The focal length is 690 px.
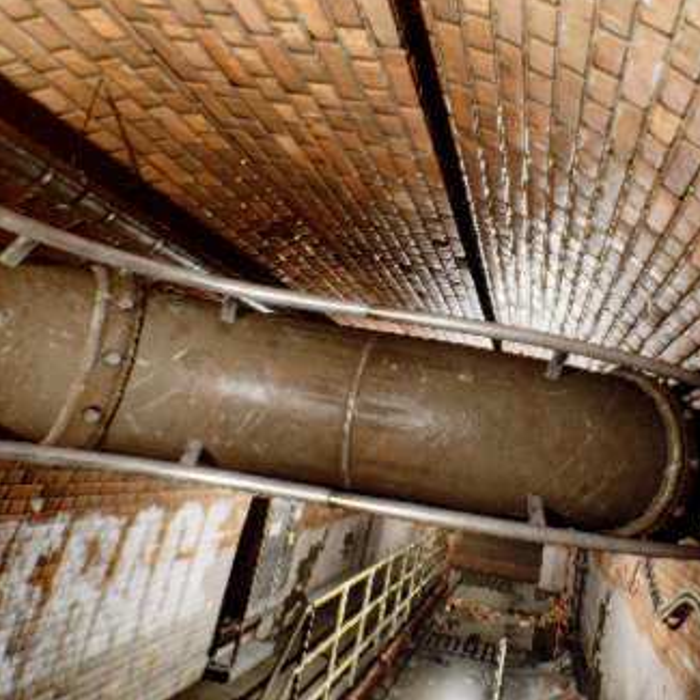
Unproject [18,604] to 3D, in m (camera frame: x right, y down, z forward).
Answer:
(-2.07, 1.62, 5.16)

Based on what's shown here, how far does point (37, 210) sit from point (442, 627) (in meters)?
14.9

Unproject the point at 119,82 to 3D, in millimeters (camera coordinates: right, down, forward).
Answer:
(-785, -952, 2554)

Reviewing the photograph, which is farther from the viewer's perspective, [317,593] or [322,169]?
[317,593]

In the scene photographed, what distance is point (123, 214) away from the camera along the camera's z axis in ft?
8.72

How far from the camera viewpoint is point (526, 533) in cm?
175

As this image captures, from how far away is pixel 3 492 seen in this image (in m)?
4.71

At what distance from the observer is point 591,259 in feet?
9.44

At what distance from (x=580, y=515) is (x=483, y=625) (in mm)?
16203

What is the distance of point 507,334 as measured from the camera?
1.81m

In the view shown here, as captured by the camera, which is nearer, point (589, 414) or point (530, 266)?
point (589, 414)

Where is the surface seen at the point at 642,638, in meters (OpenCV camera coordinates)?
(3.03, 2.95, 6.90)

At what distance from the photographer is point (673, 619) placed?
5.58 meters

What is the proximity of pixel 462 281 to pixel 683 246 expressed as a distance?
208 cm

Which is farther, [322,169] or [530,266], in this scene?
[530,266]

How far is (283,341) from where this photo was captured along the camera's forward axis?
2021mm

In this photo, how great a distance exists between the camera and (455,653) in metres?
14.0

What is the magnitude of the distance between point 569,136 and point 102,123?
180 centimetres

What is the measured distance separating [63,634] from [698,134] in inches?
223

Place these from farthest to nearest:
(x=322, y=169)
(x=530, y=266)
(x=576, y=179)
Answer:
(x=530, y=266) → (x=322, y=169) → (x=576, y=179)

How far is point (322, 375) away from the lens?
1.94 metres

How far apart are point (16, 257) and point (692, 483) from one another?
189 cm

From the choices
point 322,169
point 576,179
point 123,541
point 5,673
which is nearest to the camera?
point 576,179
